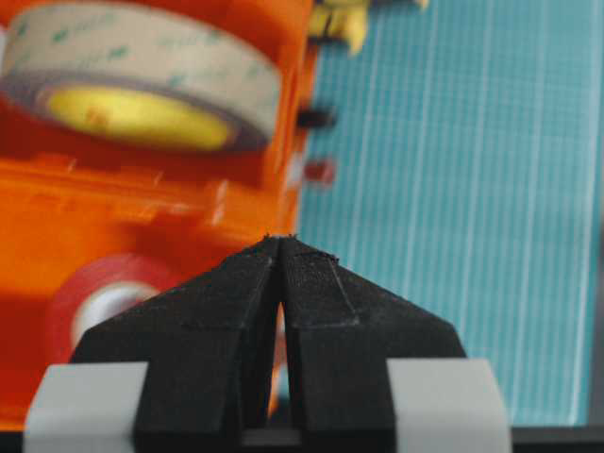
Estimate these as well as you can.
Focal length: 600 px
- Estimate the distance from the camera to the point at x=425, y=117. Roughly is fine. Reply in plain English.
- I'd say 0.56 m.
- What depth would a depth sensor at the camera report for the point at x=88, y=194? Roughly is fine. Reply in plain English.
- It's roughly 0.25 m from the lens.
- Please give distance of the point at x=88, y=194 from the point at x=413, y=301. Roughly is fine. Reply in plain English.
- It's about 0.35 m.
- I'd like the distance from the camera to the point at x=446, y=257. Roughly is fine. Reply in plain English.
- Looks like 0.54 m.
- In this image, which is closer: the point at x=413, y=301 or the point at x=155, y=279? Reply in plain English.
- The point at x=155, y=279 is nearer the lens.
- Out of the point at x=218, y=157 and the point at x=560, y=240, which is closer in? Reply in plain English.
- The point at x=218, y=157 is the nearer one.
